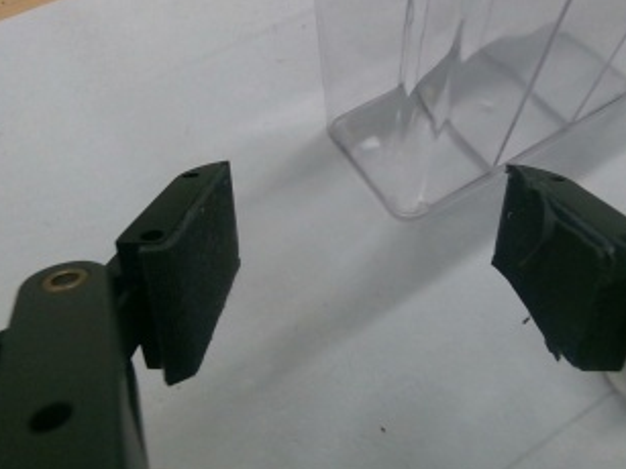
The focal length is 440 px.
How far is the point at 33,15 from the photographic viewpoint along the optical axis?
24.8 centimetres

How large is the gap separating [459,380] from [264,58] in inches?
6.68

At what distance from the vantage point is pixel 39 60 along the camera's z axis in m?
0.229

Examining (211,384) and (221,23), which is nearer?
(211,384)

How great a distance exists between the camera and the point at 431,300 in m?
0.150

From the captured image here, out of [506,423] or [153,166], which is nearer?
[506,423]

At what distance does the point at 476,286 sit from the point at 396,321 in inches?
1.22

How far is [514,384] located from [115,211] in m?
0.158

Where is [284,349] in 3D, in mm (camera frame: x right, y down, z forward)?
(-9, 38, 146)

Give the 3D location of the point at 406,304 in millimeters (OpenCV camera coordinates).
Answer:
(32, 24, 150)

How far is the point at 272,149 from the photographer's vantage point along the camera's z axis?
18.9cm

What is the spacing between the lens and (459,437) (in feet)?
0.421

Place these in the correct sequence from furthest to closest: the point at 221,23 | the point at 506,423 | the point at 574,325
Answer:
the point at 221,23 → the point at 506,423 → the point at 574,325

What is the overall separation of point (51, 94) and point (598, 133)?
248 mm

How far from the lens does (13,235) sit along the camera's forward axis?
0.583 ft

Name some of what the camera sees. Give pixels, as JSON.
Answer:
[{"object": "box", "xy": [476, 92]}]

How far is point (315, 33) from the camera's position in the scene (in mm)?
224

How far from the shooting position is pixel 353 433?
0.132 meters
